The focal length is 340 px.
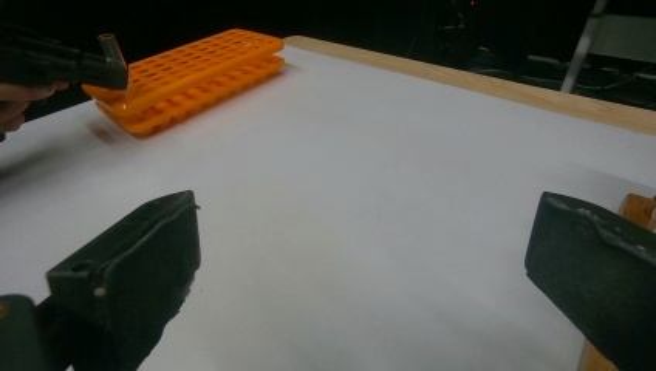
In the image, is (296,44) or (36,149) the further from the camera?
(296,44)

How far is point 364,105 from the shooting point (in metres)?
0.409

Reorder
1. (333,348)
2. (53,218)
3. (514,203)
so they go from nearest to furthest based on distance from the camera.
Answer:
(333,348), (514,203), (53,218)

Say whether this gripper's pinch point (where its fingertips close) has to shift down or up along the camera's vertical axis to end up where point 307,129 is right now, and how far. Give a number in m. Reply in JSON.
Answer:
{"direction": "up", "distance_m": 0.070}

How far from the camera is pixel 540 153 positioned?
0.309 metres

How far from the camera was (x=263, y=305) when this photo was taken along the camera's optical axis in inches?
8.56

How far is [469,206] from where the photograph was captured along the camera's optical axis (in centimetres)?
26.7

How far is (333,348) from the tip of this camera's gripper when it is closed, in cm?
11.9

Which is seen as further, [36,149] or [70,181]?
[36,149]

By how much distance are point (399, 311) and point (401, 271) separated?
0.029 meters

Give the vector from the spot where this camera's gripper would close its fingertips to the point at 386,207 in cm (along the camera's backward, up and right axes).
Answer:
(-16.2, -1.2, 3.9)

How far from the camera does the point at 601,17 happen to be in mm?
1280

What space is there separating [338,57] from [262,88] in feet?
0.584

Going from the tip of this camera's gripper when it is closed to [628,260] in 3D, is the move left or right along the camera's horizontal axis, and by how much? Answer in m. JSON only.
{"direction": "right", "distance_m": 0.047}

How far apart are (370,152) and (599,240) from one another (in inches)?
10.67

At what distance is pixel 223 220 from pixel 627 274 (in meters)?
0.261

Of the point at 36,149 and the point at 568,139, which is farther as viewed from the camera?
the point at 36,149

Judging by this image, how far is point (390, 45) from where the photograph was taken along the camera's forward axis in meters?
1.562

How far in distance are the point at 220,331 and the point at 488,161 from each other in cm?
26.2

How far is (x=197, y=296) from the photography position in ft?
0.744

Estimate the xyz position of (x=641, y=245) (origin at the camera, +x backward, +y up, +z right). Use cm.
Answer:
(-6.2, -1.1, 5.8)

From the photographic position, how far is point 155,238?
0.068 metres

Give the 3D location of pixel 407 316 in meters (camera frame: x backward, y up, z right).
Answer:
(-0.203, -0.079, 0.049)

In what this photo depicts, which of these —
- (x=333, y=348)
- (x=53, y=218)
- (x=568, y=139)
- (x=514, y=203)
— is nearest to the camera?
(x=333, y=348)

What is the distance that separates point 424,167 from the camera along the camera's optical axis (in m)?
0.309

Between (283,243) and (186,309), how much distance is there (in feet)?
0.259

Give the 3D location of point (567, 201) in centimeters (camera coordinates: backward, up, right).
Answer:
(-7.5, -0.4, 5.4)
